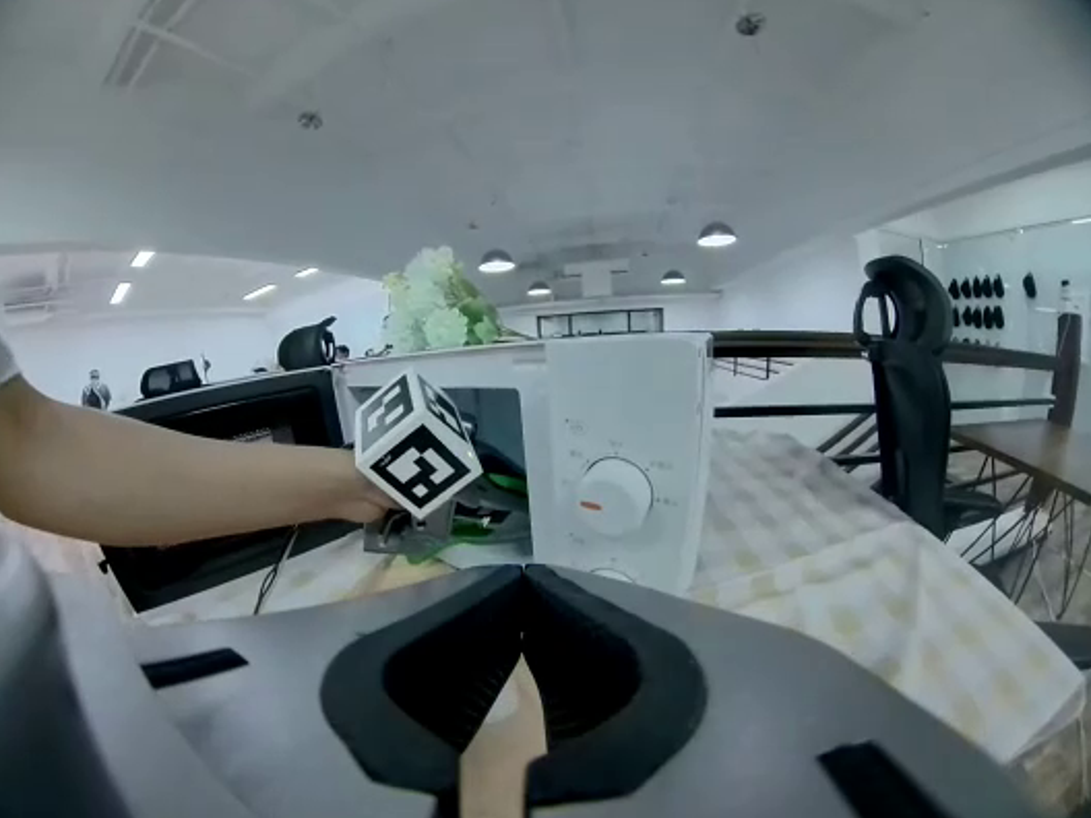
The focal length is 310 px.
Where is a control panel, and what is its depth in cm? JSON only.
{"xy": [616, 490], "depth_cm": 15.2}
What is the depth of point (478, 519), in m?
0.288
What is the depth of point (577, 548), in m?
0.198
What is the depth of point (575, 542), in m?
0.197
